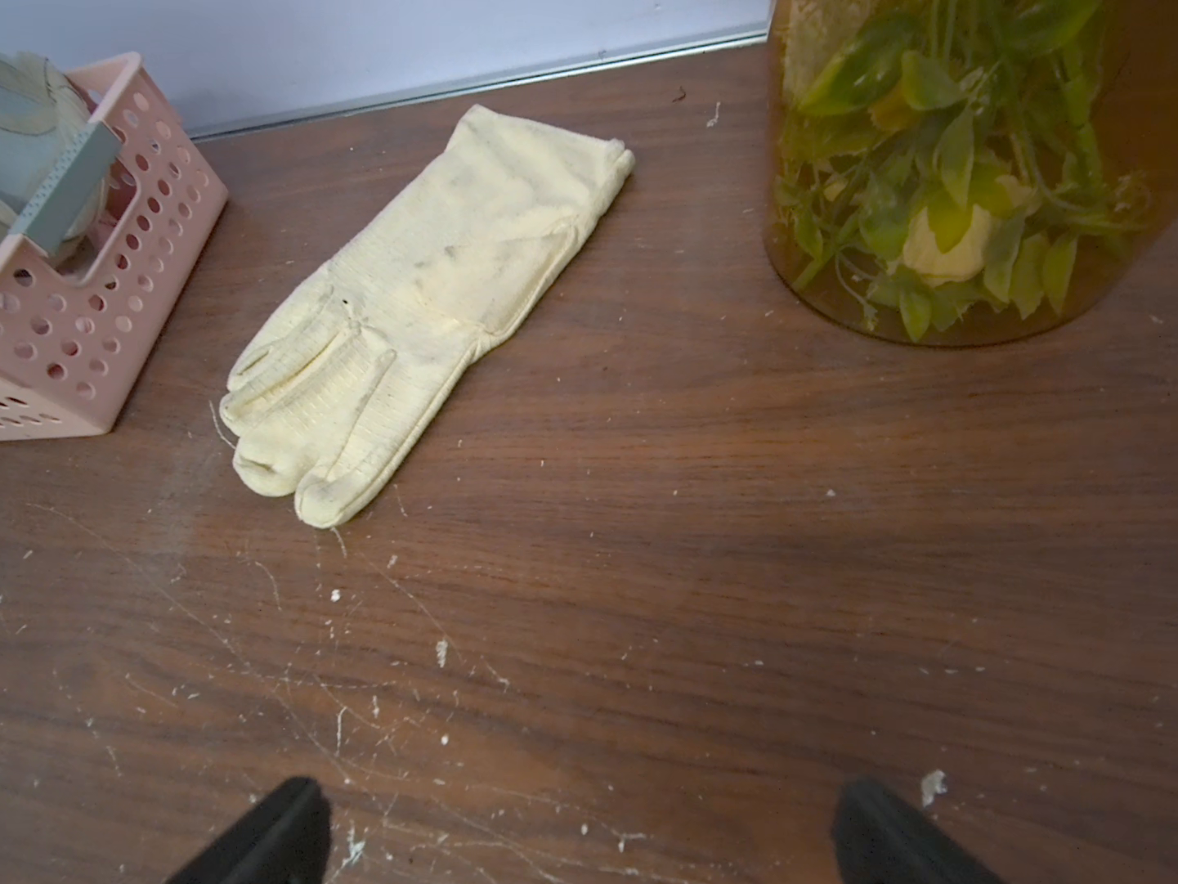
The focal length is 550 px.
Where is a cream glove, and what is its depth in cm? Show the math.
Pixel: (347, 373)
Endpoints: (253, 489), (556, 128)
Size in the image = √((556 - 253)² + (489 - 128)²) = 471 px
Physical size ≈ 25.7 cm
Distance from the camera = focal length × physical size / size in the image = 550 × 25.7 / 471 = 30.0 cm
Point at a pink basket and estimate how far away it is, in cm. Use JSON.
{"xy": [31, 362], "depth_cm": 28.3}
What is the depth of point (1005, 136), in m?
0.153
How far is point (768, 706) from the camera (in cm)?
18.1
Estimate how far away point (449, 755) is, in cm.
19.8
